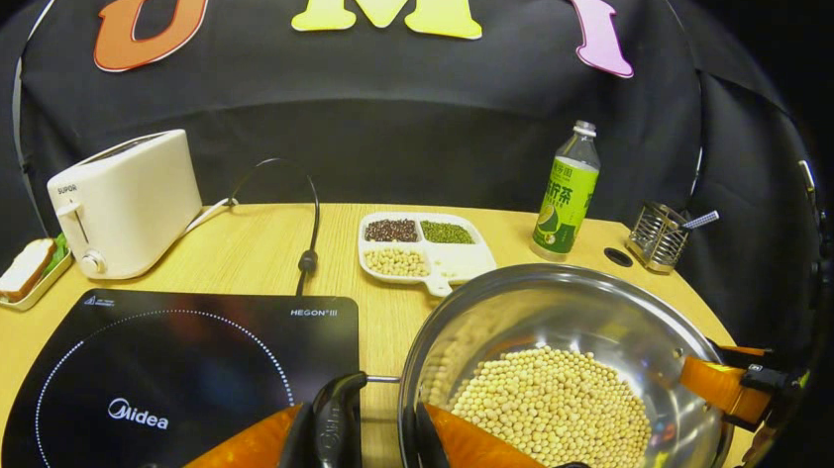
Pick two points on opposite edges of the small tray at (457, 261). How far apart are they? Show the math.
Actual size ≈ 15.3 cm
Edges: (358, 251), (492, 257)
Apparent size = √((492 - 358)² + (257 - 251)²) = 134 px
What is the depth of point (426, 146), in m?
0.529
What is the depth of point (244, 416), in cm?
15.0
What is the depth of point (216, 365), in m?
0.178
